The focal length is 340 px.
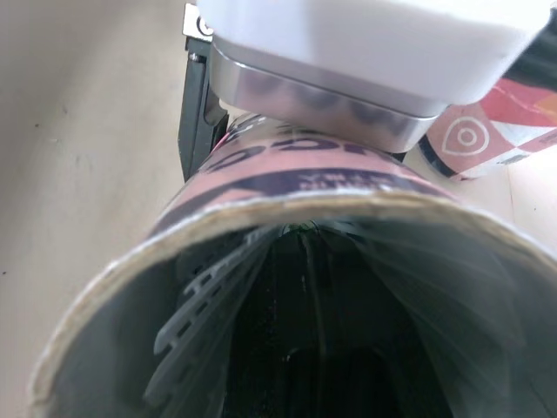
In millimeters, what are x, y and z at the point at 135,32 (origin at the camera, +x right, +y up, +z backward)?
(-82, 100, -191)

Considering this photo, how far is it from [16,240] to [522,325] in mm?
176

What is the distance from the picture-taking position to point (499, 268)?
5.2 centimetres

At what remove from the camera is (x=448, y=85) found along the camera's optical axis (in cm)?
4.4

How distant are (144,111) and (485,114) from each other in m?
0.185

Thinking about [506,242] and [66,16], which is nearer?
[506,242]

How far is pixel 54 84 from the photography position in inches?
6.61

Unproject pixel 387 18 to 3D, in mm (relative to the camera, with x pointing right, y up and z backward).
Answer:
(13, 22, -40)

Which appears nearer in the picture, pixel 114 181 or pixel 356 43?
pixel 356 43

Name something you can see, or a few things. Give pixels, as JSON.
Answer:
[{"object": "white feathered shuttlecock", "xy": [221, 292]}]

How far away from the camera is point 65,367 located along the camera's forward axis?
42 mm

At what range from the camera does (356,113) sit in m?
0.055

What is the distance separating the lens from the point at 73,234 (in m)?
0.152

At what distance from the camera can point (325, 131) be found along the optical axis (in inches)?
2.42

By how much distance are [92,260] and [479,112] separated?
0.702 feet

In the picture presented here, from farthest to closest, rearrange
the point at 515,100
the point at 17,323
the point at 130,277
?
the point at 515,100, the point at 17,323, the point at 130,277

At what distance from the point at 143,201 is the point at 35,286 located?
0.185 feet

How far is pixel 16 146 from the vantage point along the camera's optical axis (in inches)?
6.07
